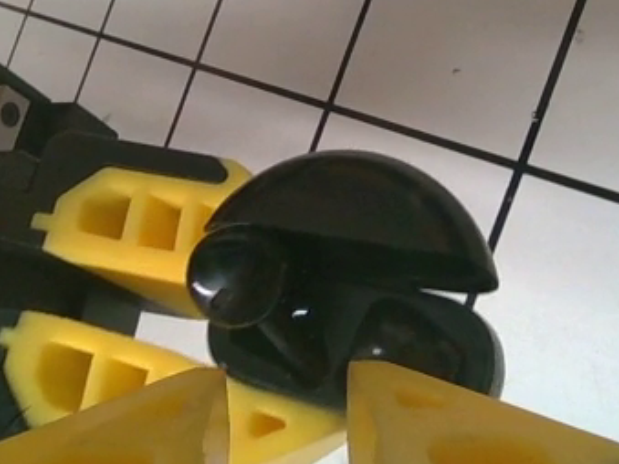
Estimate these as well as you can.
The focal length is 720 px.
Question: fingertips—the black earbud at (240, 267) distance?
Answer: about 2.4 cm

